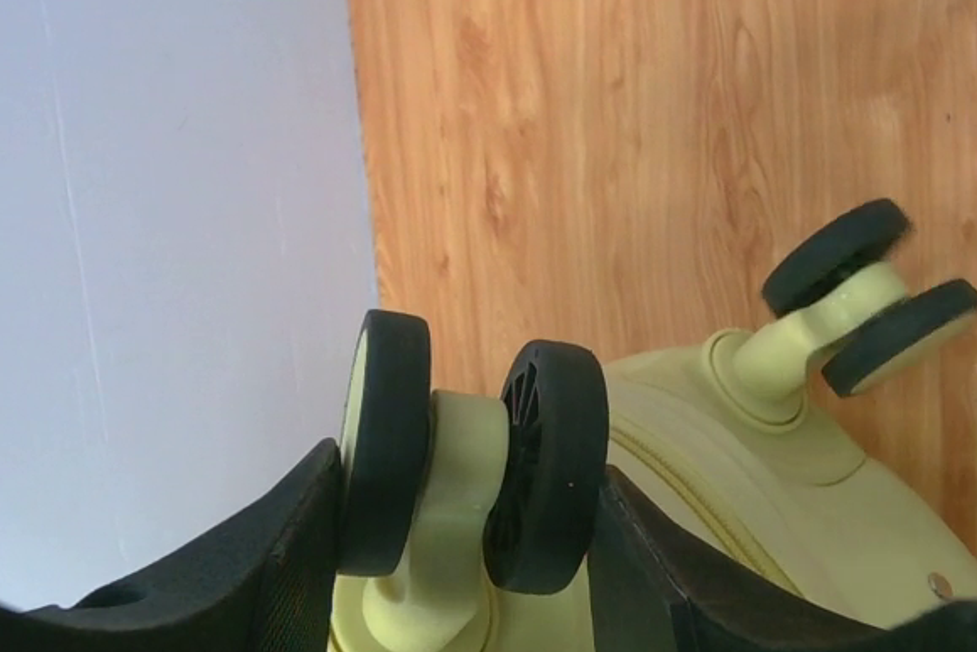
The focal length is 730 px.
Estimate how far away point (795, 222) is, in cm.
37.9
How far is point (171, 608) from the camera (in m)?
0.07
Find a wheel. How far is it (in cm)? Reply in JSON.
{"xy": [554, 391], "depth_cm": 13.5}
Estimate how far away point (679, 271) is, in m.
0.43
